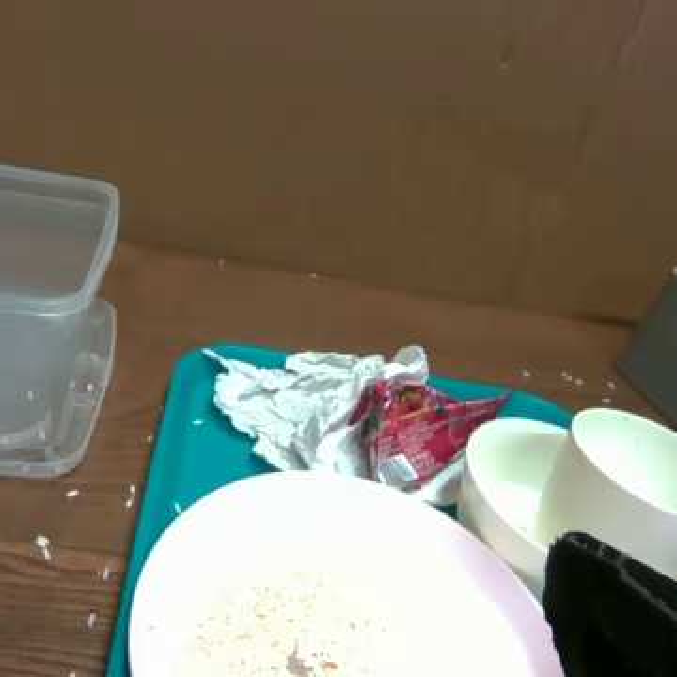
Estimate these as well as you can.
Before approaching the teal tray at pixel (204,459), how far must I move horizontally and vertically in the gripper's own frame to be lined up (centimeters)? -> 3.1 centimetres left, 14.4 centimetres down
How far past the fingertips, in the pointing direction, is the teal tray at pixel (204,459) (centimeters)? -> 21.5 centimetres
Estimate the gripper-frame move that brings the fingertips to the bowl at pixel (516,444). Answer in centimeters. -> 15.1 centimetres right, 13.9 centimetres down, 22.3 centimetres forward
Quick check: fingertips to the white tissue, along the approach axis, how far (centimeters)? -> 26.4 centimetres
